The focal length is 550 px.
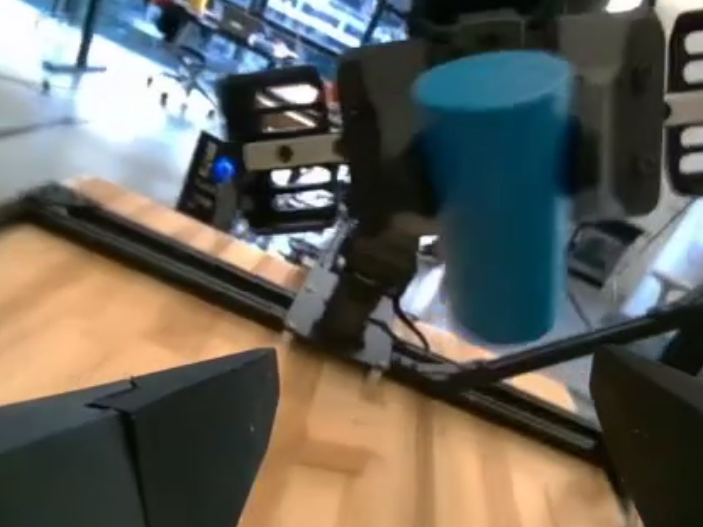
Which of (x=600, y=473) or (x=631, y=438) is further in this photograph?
(x=600, y=473)

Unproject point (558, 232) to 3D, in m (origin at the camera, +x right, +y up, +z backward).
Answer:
(0.041, 0.006, -0.108)

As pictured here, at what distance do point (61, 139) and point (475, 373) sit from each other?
3.063 m

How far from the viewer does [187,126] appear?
424.1 cm

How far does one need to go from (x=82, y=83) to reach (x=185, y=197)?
2014mm

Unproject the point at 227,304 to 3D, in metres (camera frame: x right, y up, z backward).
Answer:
(-0.138, -0.046, -0.624)

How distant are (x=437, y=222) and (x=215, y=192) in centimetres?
255.4

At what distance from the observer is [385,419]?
1.840ft

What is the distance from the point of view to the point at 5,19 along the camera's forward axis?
4.311 metres

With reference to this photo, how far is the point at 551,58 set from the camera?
0.108 metres

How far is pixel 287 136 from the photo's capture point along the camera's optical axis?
19.6cm

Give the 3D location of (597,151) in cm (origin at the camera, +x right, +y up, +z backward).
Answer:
(4.7, 2.1, -10.3)

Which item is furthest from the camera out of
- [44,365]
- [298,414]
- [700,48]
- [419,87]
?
[298,414]

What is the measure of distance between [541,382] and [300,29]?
3.692 meters

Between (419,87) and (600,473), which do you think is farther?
(600,473)

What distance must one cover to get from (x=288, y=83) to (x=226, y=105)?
22mm

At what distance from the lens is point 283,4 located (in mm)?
3894

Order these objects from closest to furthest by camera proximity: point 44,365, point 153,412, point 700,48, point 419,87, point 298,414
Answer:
point 153,412 → point 419,87 → point 700,48 → point 44,365 → point 298,414

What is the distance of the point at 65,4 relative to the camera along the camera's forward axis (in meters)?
4.274

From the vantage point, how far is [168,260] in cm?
63.7

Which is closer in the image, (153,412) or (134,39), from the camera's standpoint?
(153,412)

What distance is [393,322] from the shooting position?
67.5cm

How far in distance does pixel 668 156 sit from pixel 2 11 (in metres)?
5.401
